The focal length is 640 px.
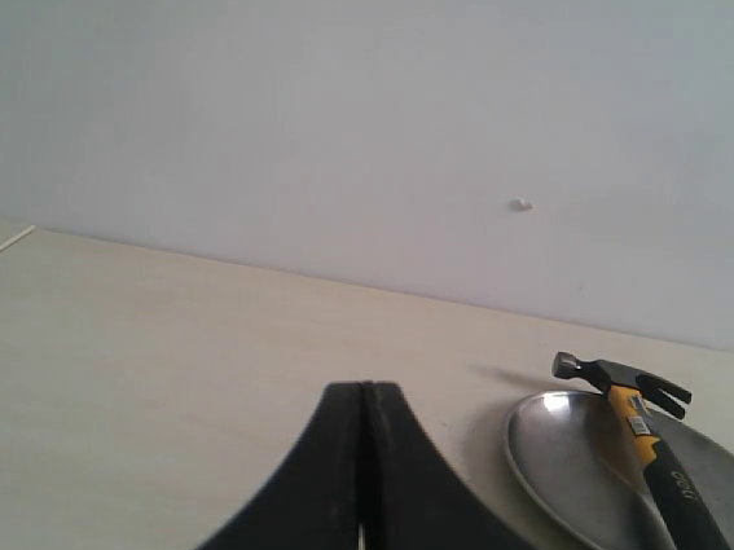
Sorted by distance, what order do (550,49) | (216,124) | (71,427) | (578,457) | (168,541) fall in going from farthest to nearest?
(216,124) → (550,49) → (578,457) → (71,427) → (168,541)

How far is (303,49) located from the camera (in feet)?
1.966

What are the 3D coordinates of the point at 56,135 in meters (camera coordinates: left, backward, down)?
(0.320, -0.656, -0.144)

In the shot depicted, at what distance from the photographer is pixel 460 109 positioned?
0.618 meters

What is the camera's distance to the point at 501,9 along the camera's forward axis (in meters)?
0.573

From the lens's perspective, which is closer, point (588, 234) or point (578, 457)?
point (578, 457)

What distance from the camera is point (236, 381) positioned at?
1.658ft

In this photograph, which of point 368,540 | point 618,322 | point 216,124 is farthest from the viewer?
point 618,322

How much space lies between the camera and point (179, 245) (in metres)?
0.704

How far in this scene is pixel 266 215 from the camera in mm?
682

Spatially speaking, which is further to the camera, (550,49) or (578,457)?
(550,49)

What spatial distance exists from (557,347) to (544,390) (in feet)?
0.311

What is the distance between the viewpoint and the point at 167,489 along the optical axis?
0.391 metres

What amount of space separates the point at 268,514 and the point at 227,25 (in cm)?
59.3

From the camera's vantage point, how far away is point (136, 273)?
0.646 metres

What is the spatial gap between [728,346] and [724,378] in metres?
0.074

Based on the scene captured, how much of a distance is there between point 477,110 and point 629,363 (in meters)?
0.298

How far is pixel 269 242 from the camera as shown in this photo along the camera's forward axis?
69.6 cm

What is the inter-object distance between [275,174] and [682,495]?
0.455 m

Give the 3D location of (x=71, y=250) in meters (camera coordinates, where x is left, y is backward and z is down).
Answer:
(0.310, -0.669, -0.026)

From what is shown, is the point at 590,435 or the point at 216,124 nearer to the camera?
the point at 590,435

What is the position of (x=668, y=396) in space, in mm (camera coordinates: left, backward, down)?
(-254, -547, 102)

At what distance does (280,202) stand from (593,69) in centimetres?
33.3
